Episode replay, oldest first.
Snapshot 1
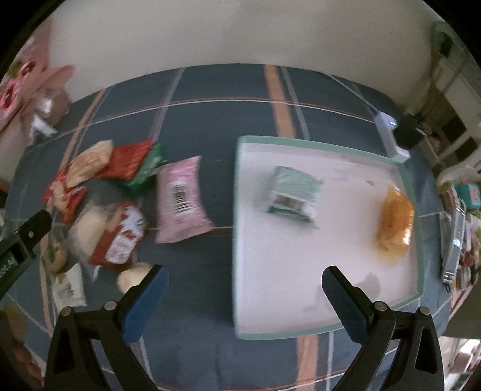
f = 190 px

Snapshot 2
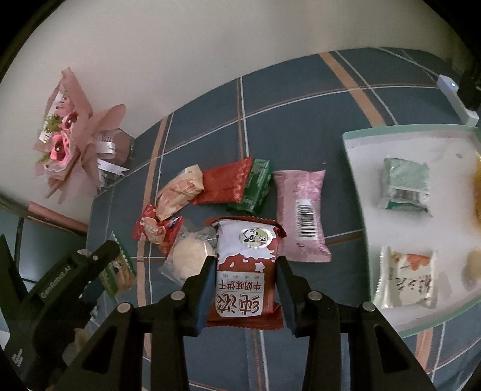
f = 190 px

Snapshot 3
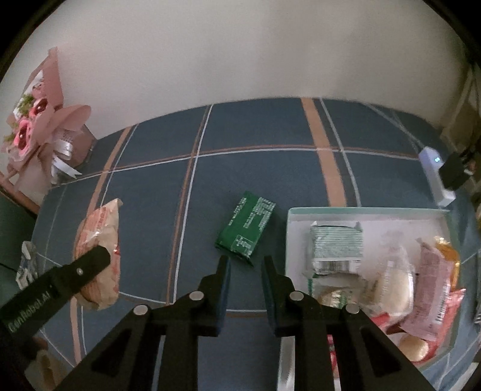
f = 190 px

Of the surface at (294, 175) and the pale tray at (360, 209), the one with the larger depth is the surface at (294, 175).
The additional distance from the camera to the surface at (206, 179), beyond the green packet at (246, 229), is 6.2 centimetres.
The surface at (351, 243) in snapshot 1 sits 20.4 centimetres from the camera.
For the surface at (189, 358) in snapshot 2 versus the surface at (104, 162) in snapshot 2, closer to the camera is the surface at (189, 358) in snapshot 2.
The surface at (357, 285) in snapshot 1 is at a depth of 18.7 centimetres.
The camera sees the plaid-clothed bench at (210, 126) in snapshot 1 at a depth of 24.4 centimetres.
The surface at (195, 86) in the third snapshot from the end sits 27.7 centimetres from the camera.
